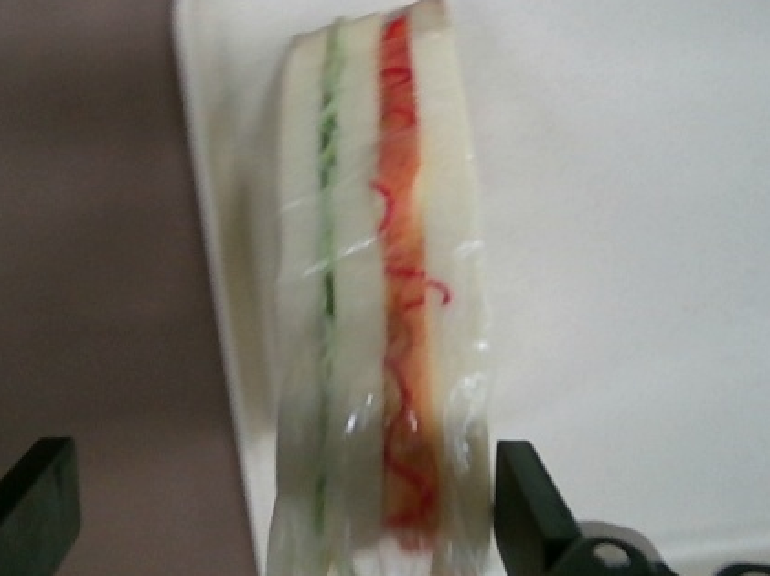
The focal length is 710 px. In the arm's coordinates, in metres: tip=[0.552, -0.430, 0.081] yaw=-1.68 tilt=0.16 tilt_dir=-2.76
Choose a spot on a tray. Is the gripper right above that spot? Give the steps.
Tray: at (706, 180)
Spot straight below the gripper: (292, 450)
Offset right in the picture ≈ 0.140 m
Offset up in the picture ≈ 0.041 m
Picture right, in the arm's axes = (cos(yaw), sin(yaw)) = (cos(-1.68), sin(-1.68)) = (-0.109, -0.994)
Picture up, in the arm's axes = (-sin(yaw), cos(yaw)) = (0.994, -0.109)
Move = offset right * picture right + offset up * picture up = 0.140 * (-0.109, -0.994) + 0.041 * (0.994, -0.109) = (0.025, -0.144) m
Goal = tip + move = (0.552, -0.430) + (0.025, -0.144) = (0.577, -0.574) m
Length of the move = sqrt(0.025^2 + (-0.144)^2) = 0.146 m
Lined up (within 0.02 m)? 0.146 >= 0.02, so no
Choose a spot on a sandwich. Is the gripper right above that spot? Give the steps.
Sandwich: at (377, 306)
Spot straight below the gripper: (292, 450)
Offset right in the picture ≈ 0.019 m
Offset up in the picture ≈ 0.041 m
Picture right, in the arm's axes = (cos(yaw), sin(yaw)) = (cos(-1.68), sin(-1.68)) = (-0.109, -0.994)
Picture up, in the arm's axes = (-sin(yaw), cos(yaw)) = (0.994, -0.109)
Move = offset right * picture right + offset up * picture up = 0.019 * (-0.109, -0.994) + 0.041 * (0.994, -0.109) = (0.039, -0.023) m
Goal = tip + move = (0.552, -0.430) + (0.039, -0.023) = (0.591, -0.453) m
Length of the move = sqrt(0.039^2 + (-0.023)^2) = 0.045 m
Lined up (within 0.02 m)? 0.045 >= 0.02, so no
